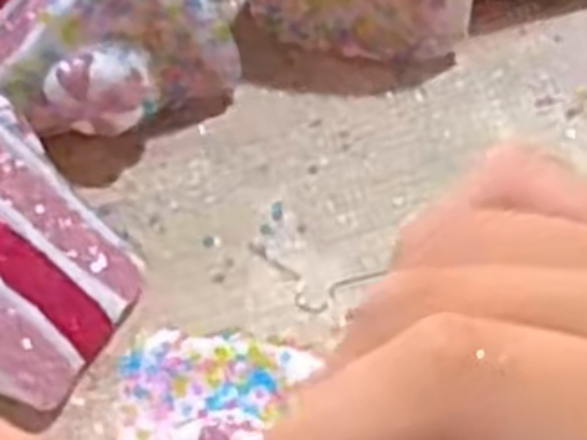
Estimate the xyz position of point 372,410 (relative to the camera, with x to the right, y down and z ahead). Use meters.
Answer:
(0.011, 0.025, 0.159)

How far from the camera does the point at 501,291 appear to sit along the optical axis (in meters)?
0.172

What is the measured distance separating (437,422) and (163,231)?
188mm

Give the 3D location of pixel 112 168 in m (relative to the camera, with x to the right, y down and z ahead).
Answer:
(-0.051, -0.015, 0.348)

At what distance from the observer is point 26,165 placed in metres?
0.307

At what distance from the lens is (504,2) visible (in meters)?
0.379

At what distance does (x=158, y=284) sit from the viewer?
1.059 feet

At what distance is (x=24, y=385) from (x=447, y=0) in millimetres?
158

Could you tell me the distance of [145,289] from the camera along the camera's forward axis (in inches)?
12.63

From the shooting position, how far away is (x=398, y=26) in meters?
0.356

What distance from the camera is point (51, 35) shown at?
0.326 meters

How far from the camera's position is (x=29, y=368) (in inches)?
11.68

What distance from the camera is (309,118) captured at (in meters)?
0.359

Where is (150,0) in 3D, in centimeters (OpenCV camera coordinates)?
(-3.7, -5.8, 31.9)
